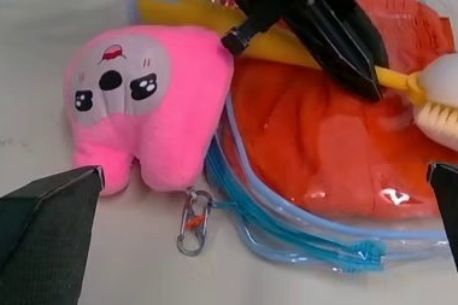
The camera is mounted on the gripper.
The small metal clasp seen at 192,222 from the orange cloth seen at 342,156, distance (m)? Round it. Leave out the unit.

0.08

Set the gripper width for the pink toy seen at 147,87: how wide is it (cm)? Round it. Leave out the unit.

8

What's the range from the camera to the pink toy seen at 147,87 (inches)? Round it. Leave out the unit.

9

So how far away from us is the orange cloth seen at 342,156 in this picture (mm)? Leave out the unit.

248

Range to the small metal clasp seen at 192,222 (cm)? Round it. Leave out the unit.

24

